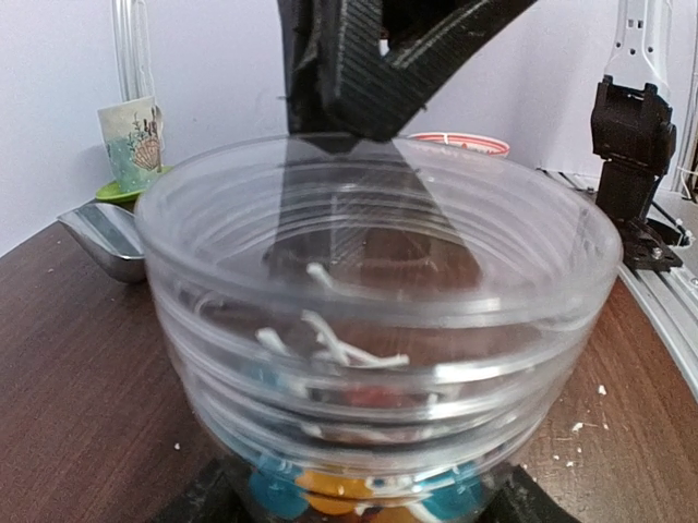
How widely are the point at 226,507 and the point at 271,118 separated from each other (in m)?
0.595

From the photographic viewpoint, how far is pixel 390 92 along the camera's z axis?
0.061 metres

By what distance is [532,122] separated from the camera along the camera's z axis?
50.1cm

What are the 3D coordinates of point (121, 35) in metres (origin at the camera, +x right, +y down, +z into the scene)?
(-0.445, -0.446, 0.491)

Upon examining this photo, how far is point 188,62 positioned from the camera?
0.530 meters

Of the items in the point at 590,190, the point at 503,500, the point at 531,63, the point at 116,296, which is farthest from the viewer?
the point at 531,63

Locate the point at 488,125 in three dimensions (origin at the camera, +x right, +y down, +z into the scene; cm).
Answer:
(20.2, -22.8, 51.6)

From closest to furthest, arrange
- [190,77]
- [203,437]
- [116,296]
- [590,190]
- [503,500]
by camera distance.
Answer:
[503,500]
[203,437]
[116,296]
[590,190]
[190,77]

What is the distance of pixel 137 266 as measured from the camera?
244 millimetres

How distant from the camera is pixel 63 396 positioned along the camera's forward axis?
0.525 feet

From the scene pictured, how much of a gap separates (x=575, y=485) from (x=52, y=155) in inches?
27.48

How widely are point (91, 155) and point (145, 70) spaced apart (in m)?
0.193

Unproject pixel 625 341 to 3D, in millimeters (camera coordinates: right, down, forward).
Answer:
(173, 45, 191)

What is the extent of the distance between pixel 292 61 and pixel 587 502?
18.3 cm

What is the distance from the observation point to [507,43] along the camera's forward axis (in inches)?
17.45

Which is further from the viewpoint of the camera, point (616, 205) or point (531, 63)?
point (531, 63)

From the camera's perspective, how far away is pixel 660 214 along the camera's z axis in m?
0.372

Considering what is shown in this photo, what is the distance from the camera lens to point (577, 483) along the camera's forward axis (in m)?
0.120

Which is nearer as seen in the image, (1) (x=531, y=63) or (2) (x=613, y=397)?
(2) (x=613, y=397)

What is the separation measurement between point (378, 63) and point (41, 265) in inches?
17.05

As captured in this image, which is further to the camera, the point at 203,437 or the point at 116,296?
the point at 116,296

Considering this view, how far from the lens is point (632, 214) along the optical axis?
0.986 feet

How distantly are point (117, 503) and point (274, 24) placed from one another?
0.616 metres
